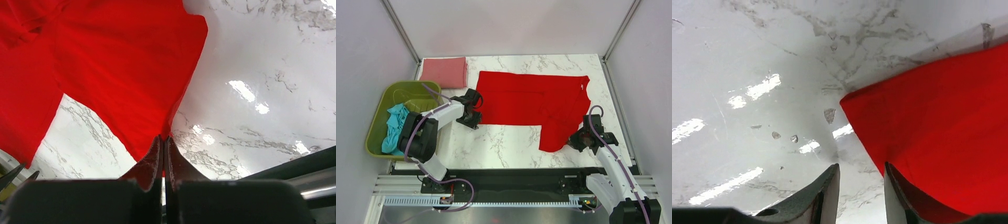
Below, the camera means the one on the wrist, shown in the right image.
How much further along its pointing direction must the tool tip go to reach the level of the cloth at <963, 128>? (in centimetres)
2.3
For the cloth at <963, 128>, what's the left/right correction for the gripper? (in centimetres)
right: 7.0
